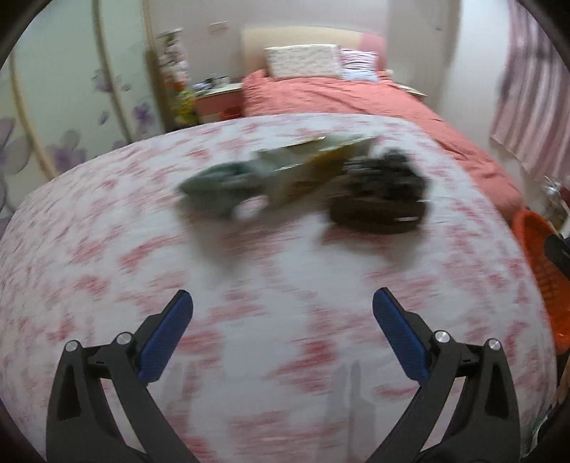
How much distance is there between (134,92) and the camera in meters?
1.125

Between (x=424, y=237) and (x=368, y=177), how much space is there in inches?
3.22

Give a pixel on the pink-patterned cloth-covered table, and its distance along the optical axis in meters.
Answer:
(249, 338), 0.131 meters

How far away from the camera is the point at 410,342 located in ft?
0.223

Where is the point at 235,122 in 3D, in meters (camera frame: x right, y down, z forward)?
(-0.085, -0.194, 0.346)

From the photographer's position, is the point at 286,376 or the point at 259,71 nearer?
the point at 286,376

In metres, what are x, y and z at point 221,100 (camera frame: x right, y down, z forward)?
(-0.539, -1.138, 1.584)

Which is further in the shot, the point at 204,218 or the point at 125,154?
the point at 125,154

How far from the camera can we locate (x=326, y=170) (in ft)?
0.669

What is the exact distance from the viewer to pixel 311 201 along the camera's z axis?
0.209 metres

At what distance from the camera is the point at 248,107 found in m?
1.212

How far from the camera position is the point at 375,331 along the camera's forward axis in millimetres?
132

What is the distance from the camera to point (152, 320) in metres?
0.076

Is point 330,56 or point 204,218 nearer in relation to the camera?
point 204,218

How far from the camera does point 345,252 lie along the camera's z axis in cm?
17.1

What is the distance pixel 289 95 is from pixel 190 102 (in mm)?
1013

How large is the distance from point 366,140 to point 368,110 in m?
1.172

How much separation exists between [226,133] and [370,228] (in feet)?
0.883
